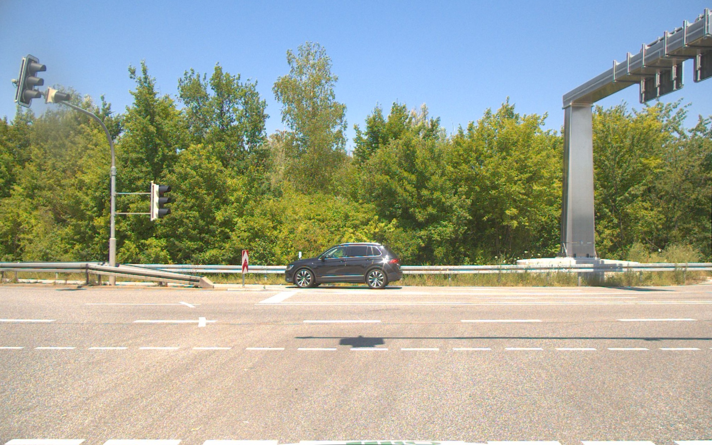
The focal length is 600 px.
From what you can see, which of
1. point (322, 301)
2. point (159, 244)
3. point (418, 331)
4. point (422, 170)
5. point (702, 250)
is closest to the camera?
point (418, 331)

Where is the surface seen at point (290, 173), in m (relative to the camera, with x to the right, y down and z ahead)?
(-4.85, -2.92, 40.46)

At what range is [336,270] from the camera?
72.1 feet

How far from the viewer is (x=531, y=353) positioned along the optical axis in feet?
24.7

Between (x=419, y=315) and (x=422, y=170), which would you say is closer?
(x=419, y=315)

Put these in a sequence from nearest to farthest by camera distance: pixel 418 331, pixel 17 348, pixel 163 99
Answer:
pixel 17 348 < pixel 418 331 < pixel 163 99

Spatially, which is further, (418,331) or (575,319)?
(575,319)

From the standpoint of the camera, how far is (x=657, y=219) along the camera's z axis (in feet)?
117

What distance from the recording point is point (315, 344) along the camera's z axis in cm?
859

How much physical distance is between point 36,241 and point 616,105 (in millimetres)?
36230

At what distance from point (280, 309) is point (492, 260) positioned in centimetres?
1674

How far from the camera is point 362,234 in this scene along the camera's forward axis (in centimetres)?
2685

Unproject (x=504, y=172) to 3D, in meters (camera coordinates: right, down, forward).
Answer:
(6.49, -2.01, 27.24)

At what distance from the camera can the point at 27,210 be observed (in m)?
36.7

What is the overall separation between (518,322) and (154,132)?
2292 cm

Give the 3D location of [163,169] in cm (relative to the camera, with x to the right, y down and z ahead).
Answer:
(-1043, -249, 3143)

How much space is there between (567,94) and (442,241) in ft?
27.6

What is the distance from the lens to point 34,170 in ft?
124

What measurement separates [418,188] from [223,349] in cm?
2062

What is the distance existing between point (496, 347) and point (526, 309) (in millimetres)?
5270

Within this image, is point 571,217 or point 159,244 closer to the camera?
point 571,217

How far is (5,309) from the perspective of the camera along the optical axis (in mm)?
13369

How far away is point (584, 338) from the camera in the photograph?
888 centimetres
